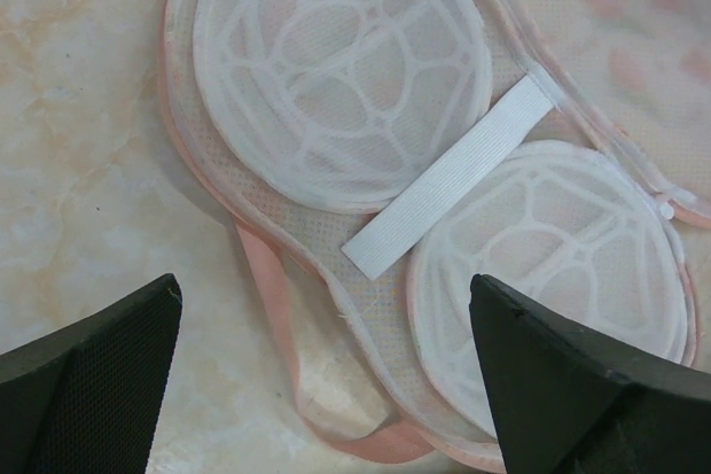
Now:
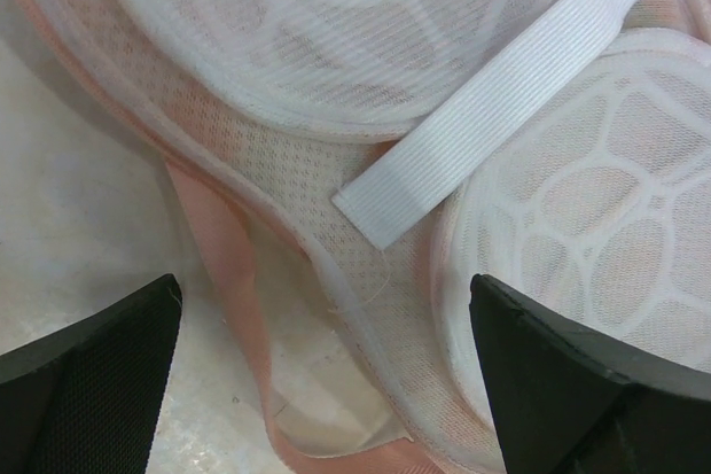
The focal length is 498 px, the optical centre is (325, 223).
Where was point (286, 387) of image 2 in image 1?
[311, 383]
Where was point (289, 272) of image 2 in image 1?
[300, 303]
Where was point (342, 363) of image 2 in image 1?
[347, 363]
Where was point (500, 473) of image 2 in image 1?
[471, 425]
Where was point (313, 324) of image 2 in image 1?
[322, 337]
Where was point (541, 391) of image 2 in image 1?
on the gripper
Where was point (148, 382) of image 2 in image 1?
on the gripper
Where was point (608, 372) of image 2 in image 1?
on the gripper
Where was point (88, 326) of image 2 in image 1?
on the gripper
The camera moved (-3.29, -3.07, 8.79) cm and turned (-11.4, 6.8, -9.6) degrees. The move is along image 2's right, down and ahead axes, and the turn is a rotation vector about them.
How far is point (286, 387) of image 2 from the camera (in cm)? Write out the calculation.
Match in image 1: (311, 383)
Lens distortion: small
Corrected for the turn = (311, 383) rotated by (11.4, -6.8, 9.6) degrees = (236, 271)
Parallax in y = 271 - 387 = -116 px
Pixels from centre = 271 - 223 = 48 px
Depth = (focal length · move down - pixels from centre · move ahead) / parallax = (498 · (-3.07) - 48 · 8.79) / (-116) = (-1528.86 - 421.92) / (-116) = -1950.78 / (-116) = 16.8 cm
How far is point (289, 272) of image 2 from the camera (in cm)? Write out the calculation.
Match in image 1: (300, 303)
Lens distortion: small
Corrected for the turn = (300, 303) rotated by (11.4, -6.8, 9.6) degrees = (236, 194)
Parallax in y = 194 - 272 = -78 px
Pixels from centre = 194 - 223 = -29 px
Depth = (focal length · move down - pixels from centre · move ahead) / parallax = (498 · (-3.07) - (-29) · 8.79) / (-78) = (-1528.86 - (-254.91)) / (-78) = -1273.95 / (-78) = 16.3 cm
